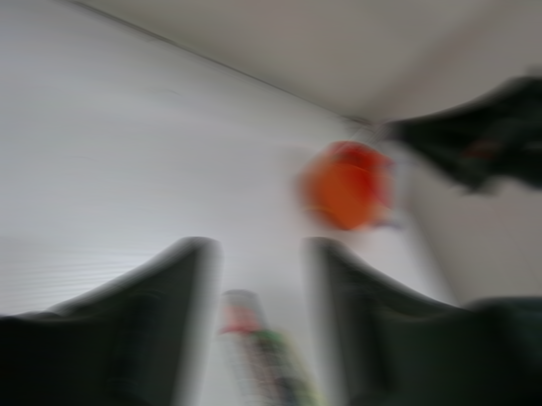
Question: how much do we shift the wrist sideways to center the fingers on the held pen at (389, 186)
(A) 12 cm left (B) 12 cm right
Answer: B

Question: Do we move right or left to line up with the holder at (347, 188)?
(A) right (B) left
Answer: A

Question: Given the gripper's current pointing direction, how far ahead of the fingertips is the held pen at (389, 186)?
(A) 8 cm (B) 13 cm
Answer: B

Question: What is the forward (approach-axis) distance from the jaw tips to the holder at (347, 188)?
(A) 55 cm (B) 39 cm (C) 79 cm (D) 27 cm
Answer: D

